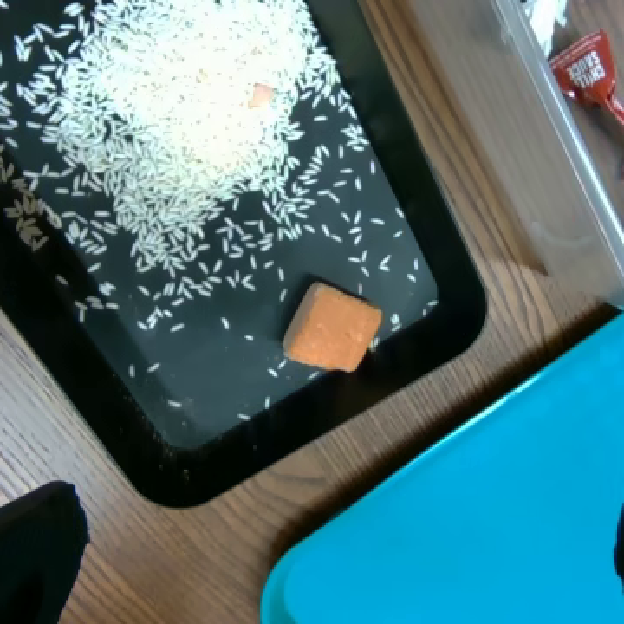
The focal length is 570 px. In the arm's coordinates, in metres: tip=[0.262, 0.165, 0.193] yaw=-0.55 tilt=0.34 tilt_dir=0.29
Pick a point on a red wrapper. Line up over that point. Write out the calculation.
Red wrapper: at (583, 66)
Where the gripper would land: (260, 301)
Gap right in the image ≈ 0.158 m
Gap up in the image ≈ 0.117 m
Image right, in the arm's axes = (cos(yaw), sin(yaw)) = (cos(-0.55), sin(-0.55)) = (0.853, -0.523)
Image up, in the arm's axes = (-sin(yaw), cos(yaw)) = (0.523, 0.853)
Move = gap right * image right + gap up * image up = 0.158 * (0.853, -0.523) + 0.117 * (0.523, 0.853) = (0.196, 0.017) m
Target = tip + move = (0.262, 0.165) + (0.196, 0.017) = (0.458, 0.182) m
Distance to move = sqrt(0.196^2 + 0.017^2) = 0.197 m
Lined up to begin with (within 0.02 m)? 0.197 >= 0.02, so no
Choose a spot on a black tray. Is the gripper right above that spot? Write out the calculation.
Black tray: at (186, 425)
Where the gripper would land: (260, 301)
Gap right in the image ≈ -0.039 m
Gap up in the image ≈ -0.064 m
Image right, in the arm's axes = (cos(yaw), sin(yaw)) = (cos(-0.55), sin(-0.55)) = (0.853, -0.523)
Image up, in the arm's axes = (-sin(yaw), cos(yaw)) = (0.523, 0.853)
Move = gap right * image right + gap up * image up = -0.039 * (0.853, -0.523) + (-0.064) * (0.523, 0.853) = (-0.067, -0.034) m
Target = tip + move = (0.262, 0.165) + (-0.067, -0.034) = (0.195, 0.131) m
Distance to move = sqrt((-0.067)^2 + (-0.034)^2) = 0.075 m
Lined up (within 0.02 m)? 0.075 >= 0.02, so no
